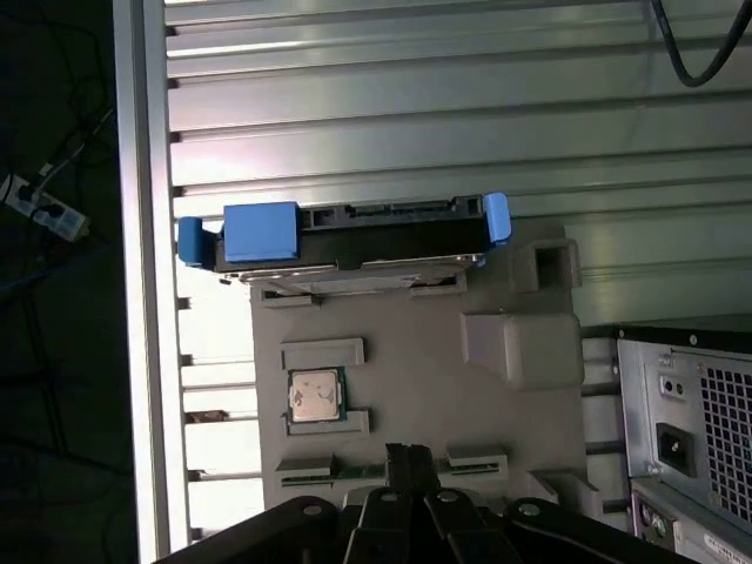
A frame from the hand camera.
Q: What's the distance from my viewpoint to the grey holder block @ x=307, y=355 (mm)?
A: 304
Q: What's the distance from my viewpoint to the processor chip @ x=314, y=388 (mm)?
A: 303
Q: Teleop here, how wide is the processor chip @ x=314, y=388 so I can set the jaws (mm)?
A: 34
